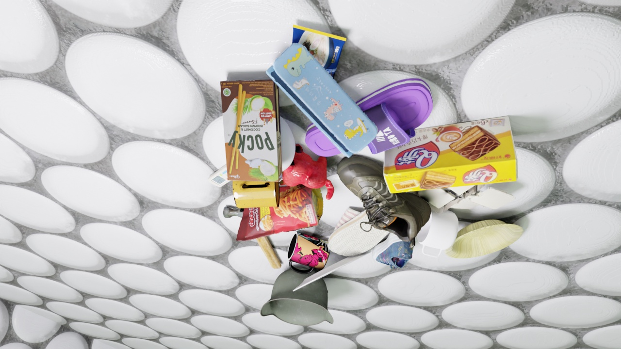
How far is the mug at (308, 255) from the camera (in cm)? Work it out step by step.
Edges: (287, 253), (329, 253)
Physical size across the view ≈ 11.7 cm
Size in the image = 329 - 287 = 42 px
Focal length ≈ 450 px
Depth = focal length · physical size / size in the image = 450 · 11.7 / 42 = 125.4 cm
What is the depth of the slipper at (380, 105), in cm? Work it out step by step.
Edges: (311, 151), (430, 90)
Physical size across the view ≈ 25.0 cm
Size in the image = √((430 - 311)² + (151 - 90)²) = 134 px
Depth = focal length · physical size / size in the image = 450 · 25.0 / 134 = 84.0 cm
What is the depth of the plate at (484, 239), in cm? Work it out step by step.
Edges: (445, 252), (523, 229)
Physical size across the view ≈ 19.7 cm
Size in the image = √((523 - 445)² + (252 - 229)²) = 81 px
Depth = focal length · physical size / size in the image = 450 · 19.7 / 81 = 109.4 cm
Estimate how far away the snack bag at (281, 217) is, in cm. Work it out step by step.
Edges: (241, 220), (323, 203)
Physical size across the view ≈ 19.7 cm
Size in the image = √((323 - 241)² + (220 - 203)²) = 84 px
Depth = focal length · physical size / size in the image = 450 · 19.7 / 84 = 105.5 cm
